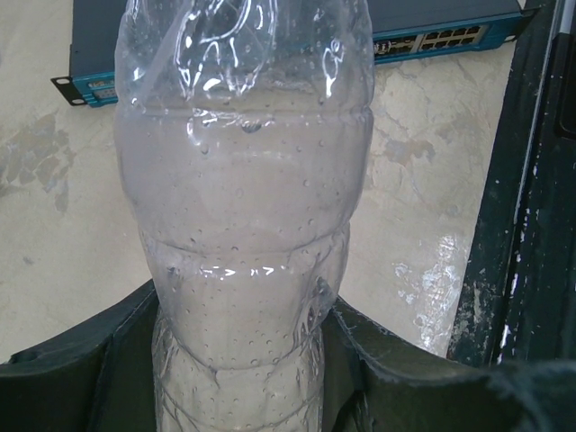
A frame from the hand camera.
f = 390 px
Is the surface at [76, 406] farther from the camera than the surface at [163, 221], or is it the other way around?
The surface at [163, 221].
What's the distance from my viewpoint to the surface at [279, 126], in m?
0.086 m.
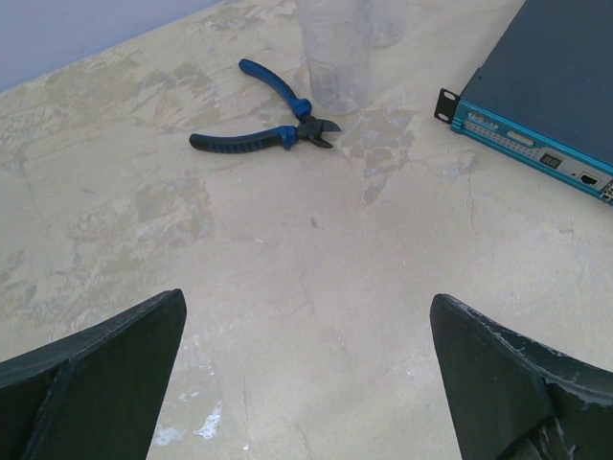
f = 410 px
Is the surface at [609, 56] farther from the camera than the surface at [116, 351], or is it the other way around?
The surface at [609, 56].
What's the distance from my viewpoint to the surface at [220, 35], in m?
0.503 m.
